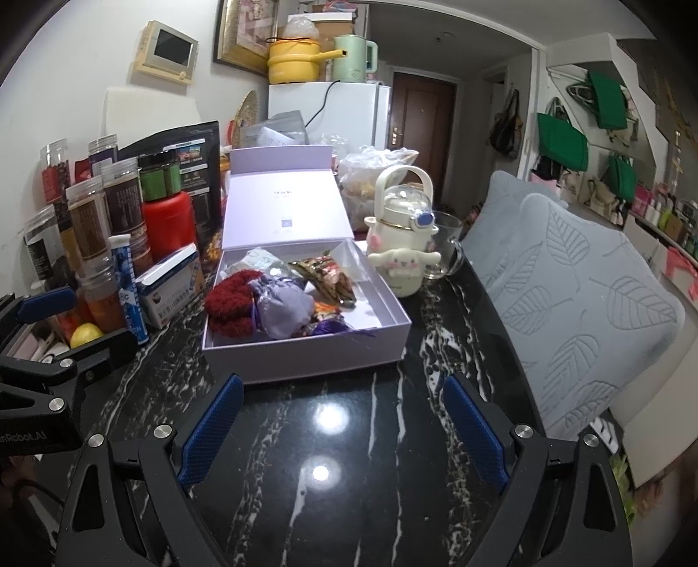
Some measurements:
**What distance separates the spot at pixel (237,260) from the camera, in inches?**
16.2 in

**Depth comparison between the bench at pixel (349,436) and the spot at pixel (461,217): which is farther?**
the spot at pixel (461,217)

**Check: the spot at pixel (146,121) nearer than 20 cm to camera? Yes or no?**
no

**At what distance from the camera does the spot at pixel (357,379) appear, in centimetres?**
29.0 cm

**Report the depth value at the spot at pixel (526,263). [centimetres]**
46.0 cm

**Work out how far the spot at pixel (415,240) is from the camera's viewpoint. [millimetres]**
352 mm

